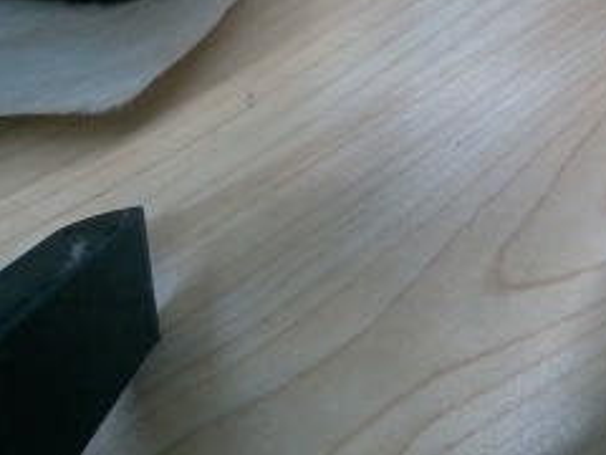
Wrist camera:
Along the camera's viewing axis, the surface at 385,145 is 4.4 inches out.
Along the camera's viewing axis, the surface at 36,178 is 4.6 inches out.
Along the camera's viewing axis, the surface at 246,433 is 3.6 inches out.
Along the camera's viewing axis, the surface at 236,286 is 4.0 inches out.
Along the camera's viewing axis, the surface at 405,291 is 3.9 inches out.
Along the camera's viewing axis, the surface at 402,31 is 4.8 inches out.
